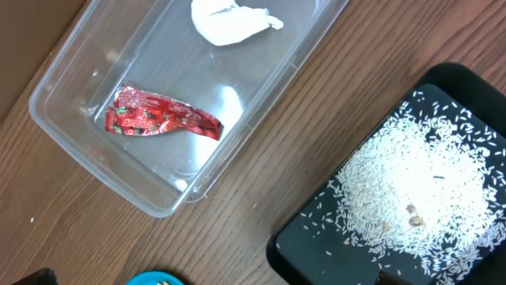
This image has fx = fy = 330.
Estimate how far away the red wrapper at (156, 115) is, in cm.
38.5
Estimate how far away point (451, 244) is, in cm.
33.9
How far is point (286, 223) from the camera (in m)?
0.373
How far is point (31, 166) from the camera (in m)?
0.438
